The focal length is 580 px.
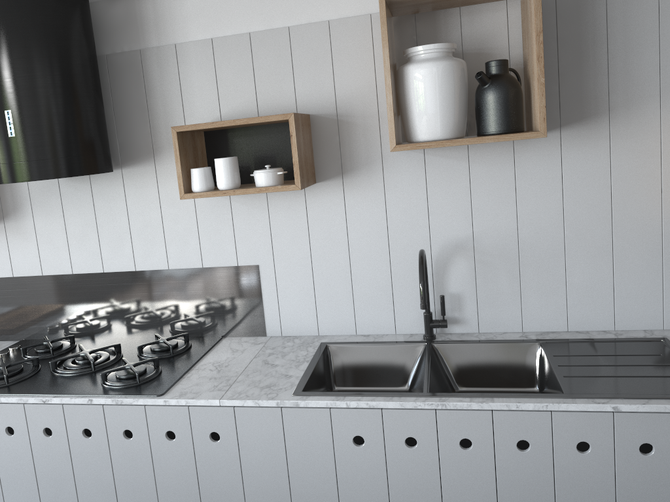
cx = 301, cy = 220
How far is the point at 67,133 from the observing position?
204 centimetres

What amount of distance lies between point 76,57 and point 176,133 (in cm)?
45

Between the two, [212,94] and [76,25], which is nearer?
[76,25]

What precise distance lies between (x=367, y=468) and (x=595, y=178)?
122 centimetres

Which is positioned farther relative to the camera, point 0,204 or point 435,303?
point 0,204

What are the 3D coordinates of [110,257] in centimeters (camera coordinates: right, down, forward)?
(-81, 16, 246)

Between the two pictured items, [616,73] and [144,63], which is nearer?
[616,73]

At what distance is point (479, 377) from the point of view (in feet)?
6.65

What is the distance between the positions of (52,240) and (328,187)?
125 centimetres

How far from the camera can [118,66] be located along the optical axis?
2.32 meters

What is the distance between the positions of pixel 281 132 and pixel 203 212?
458 millimetres

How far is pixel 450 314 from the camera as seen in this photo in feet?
7.09

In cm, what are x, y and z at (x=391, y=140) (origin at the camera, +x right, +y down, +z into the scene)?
(28, -25, 183)

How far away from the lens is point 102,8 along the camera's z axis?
2304 mm

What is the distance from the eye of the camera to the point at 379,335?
7.30 ft

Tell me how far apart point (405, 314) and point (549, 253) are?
21.9 inches

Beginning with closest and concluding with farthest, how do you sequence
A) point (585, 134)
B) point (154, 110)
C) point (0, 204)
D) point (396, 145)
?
1. point (396, 145)
2. point (585, 134)
3. point (154, 110)
4. point (0, 204)

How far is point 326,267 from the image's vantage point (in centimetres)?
224

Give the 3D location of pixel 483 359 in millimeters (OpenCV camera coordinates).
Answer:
(640, 490, 2034)

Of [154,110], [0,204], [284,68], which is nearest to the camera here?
[284,68]

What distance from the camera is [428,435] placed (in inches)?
65.2

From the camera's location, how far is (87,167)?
2091mm

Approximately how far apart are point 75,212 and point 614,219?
209 centimetres
